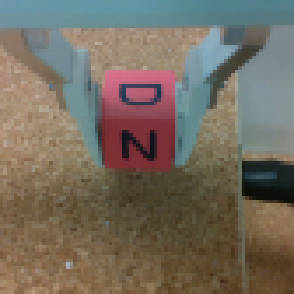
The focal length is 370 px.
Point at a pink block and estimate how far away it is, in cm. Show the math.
Position in the image: (138, 127)
Endpoints: (138, 71), (138, 166)
Apparent size = 166 - 71 = 95 px
True size: about 4.8 cm
Depth = focal length * true size / apparent size = 370 * 4.8 / 95 = 18.7 cm
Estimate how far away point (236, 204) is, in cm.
18.9
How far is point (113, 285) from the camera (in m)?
0.17
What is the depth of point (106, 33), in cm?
31.6
